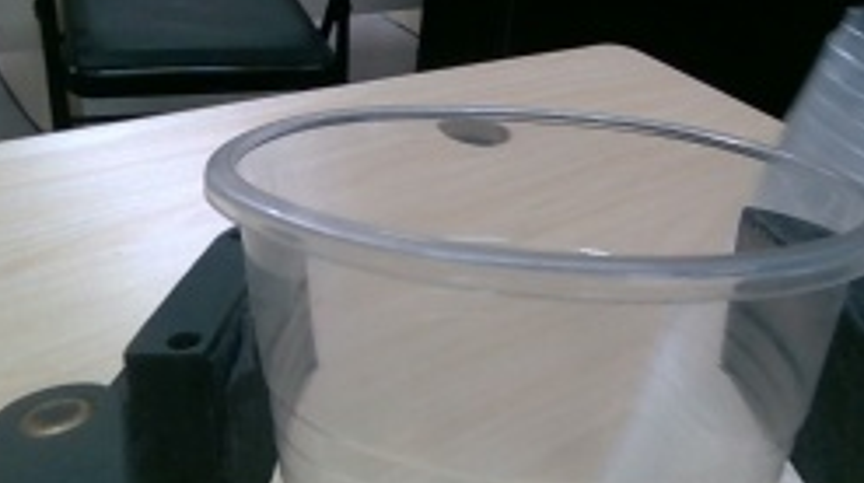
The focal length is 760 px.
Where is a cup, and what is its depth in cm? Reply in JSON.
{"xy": [543, 344], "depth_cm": 6.0}
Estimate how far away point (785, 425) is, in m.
0.070
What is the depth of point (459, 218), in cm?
13.4
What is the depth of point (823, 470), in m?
0.080
